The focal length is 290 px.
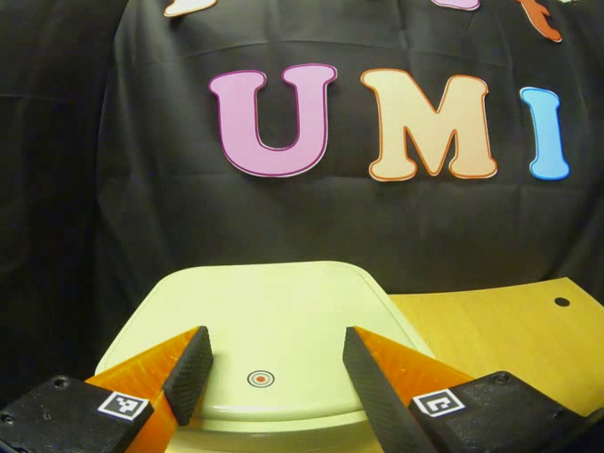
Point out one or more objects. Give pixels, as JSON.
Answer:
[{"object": "shut bin lid", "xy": [260, 312]}]

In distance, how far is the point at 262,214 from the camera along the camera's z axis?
680mm

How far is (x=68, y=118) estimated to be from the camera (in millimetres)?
452

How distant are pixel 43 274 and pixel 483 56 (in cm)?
123.9

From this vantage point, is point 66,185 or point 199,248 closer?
point 66,185

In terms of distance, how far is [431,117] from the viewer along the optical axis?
1.863 ft

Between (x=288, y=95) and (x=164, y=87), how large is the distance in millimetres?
341

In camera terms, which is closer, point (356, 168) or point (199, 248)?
point (356, 168)

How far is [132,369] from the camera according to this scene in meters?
0.091

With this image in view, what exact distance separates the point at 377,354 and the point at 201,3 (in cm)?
90.6

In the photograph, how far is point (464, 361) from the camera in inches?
15.69

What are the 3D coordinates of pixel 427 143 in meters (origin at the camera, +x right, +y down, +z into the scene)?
(0.294, -0.210, 0.587)

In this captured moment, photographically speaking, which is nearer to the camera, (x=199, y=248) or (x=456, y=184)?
(x=456, y=184)

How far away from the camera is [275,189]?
656mm

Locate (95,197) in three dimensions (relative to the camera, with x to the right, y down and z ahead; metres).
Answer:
(-0.564, -0.084, 0.627)

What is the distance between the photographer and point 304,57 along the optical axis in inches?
21.77

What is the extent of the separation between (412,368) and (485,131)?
695mm

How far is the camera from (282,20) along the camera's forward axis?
52.4 cm
